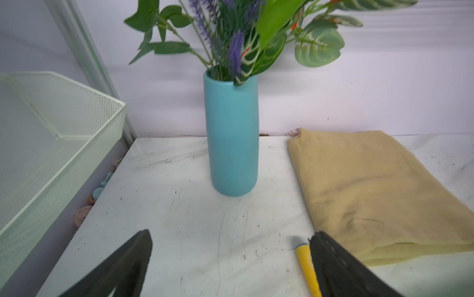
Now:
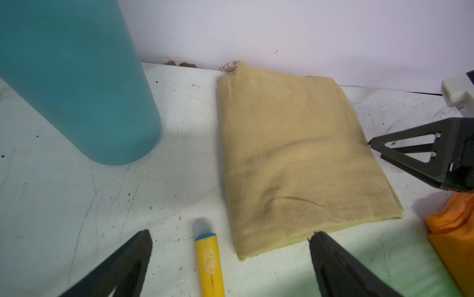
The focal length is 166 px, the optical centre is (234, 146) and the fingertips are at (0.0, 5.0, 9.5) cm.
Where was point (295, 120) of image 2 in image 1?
[356, 163]
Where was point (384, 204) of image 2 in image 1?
[470, 228]
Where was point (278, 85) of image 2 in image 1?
[335, 140]
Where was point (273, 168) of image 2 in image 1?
[346, 198]
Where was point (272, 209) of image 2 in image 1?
[353, 225]
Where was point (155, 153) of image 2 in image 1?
[254, 190]
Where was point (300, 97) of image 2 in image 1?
[356, 147]
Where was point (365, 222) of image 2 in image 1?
[455, 246]
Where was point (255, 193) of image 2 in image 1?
[336, 215]
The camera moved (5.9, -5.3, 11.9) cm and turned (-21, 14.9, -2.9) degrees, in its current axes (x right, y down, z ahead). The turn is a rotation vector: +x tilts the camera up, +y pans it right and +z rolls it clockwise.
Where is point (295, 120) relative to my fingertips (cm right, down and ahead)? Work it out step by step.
Same point in image 1: (356, 163)
Lens distortion: small, but non-square pixels can throw off triangulation
Depth by eye ≈ 26.9 cm
Right of the camera ≈ 9.8 cm
Down from the camera ≈ -3.9 cm
Offset = (right, down, depth) − fingertips = (9.8, -3.9, 26.9) − (0.0, 5.0, 9.5) = (9.8, -8.9, 17.4) cm
Between the fingers? no
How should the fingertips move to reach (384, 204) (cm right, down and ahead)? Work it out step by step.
Same point in image 1: (470, 228)
Lens distortion: small
With the camera's turn undone = (470, 228) rotated by (21, -14.9, 2.9) degrees = (359, 158)
Disparity in y = 158 − 204 = -46 px
Pixels from centre = 158 − 146 = 12 px
Depth = (focal length × move down − pixels from centre × move ahead) / disparity = (166 × (-5.3) − 12 × 11.9) / (-46) = (-879.8 − 142.8) / (-46) = -1022.6 / (-46) = 22.2 cm
Right of the camera ≈ 20.2 cm
Down from the camera ≈ 7.2 cm
Offset = (right, down, depth) − fingertips = (20.2, 7.2, 22.2) − (0.0, 5.0, 9.5) = (20.2, 2.2, 12.7) cm
Between the fingers? no
